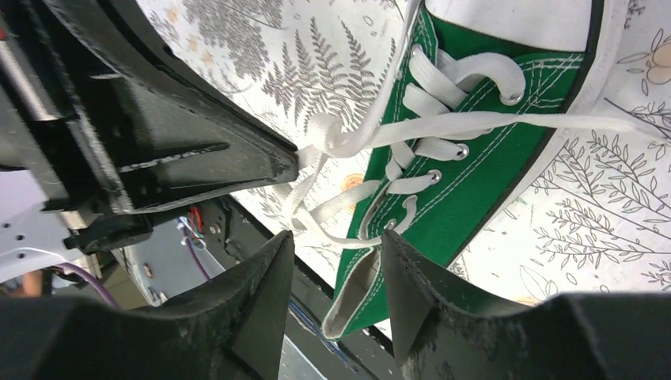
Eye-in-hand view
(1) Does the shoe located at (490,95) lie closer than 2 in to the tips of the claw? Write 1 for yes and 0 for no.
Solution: 0
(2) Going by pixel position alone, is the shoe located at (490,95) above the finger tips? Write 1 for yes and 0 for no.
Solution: 1
